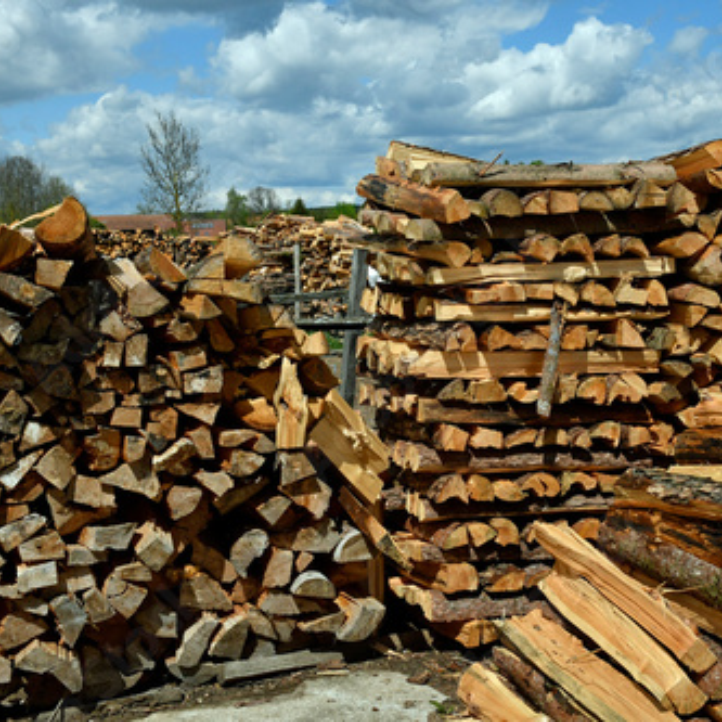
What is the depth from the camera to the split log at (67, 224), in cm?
420.7
